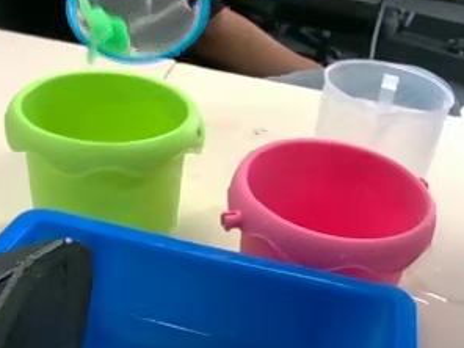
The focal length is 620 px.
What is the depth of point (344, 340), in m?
0.29
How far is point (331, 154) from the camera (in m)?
0.37
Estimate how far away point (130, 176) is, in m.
0.34
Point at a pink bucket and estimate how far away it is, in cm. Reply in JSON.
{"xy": [314, 203], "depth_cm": 37.9}
